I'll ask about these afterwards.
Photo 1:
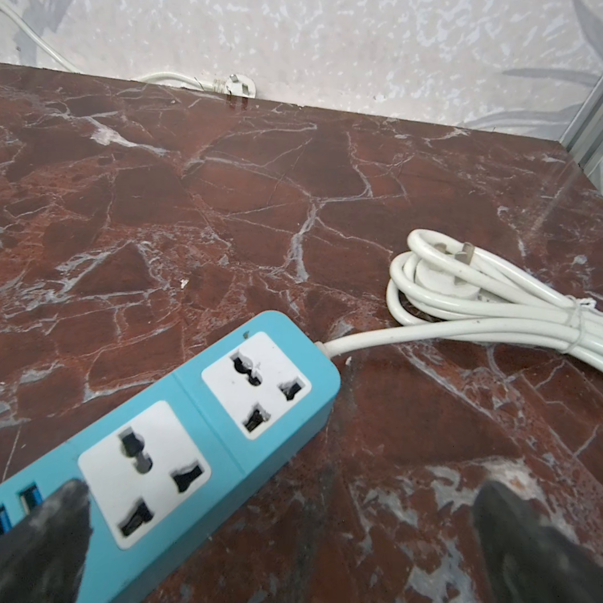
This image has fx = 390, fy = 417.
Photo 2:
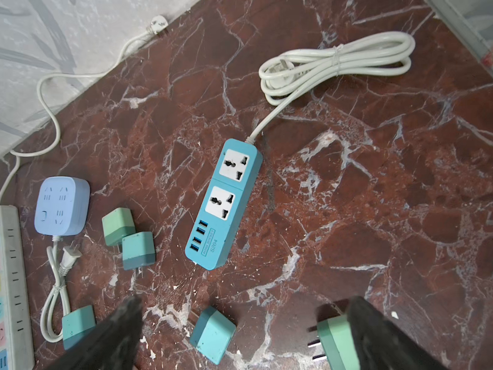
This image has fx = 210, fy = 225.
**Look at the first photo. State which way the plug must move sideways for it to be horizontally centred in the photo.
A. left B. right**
A.

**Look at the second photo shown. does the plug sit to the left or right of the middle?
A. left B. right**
A.

